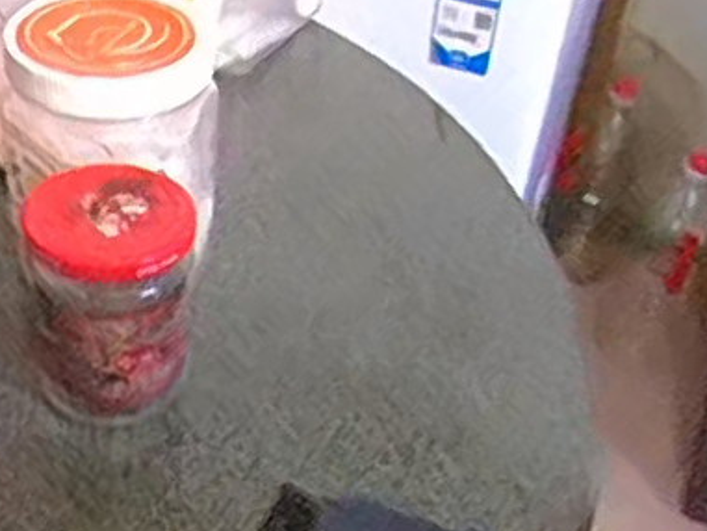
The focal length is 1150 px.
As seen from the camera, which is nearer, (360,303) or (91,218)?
(91,218)

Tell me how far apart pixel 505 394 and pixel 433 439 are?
0.042 metres

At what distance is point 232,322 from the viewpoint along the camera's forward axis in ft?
1.699

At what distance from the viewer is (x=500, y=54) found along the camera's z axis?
4.332 feet

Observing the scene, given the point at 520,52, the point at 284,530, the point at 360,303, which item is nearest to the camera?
the point at 284,530

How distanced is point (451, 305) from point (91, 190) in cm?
18.8

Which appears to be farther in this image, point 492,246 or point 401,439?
point 492,246

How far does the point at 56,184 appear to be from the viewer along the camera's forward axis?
435mm

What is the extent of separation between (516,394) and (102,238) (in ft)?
0.641

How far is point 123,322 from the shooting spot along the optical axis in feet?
1.399

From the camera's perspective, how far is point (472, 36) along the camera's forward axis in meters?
1.191

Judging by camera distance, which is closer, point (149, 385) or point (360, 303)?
point (149, 385)

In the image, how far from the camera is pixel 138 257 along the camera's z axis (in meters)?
0.414

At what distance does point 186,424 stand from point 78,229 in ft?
0.333

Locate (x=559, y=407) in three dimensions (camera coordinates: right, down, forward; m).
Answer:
(0.087, 0.060, 0.503)

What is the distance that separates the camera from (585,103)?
1.670m

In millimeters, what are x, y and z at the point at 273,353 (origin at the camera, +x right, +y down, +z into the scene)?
(-36, 39, 510)

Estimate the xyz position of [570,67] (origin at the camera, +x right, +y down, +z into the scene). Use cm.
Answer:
(24.8, -22.7, 134.6)

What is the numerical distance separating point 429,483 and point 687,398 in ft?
4.562

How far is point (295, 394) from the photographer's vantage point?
19.49 inches

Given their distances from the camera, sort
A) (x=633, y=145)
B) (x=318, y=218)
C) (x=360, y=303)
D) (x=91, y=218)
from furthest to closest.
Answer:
1. (x=633, y=145)
2. (x=318, y=218)
3. (x=360, y=303)
4. (x=91, y=218)

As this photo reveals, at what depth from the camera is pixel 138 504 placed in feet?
1.424

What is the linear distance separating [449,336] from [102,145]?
0.177 metres
